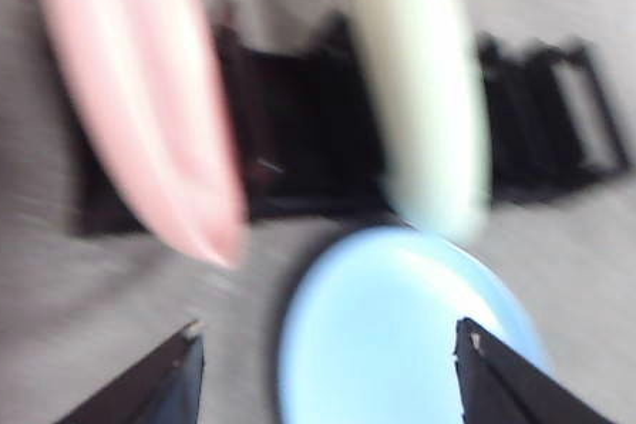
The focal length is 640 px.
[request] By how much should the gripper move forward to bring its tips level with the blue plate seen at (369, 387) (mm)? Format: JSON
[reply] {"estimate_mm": 225}
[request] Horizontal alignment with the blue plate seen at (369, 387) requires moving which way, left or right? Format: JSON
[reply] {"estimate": "right"}
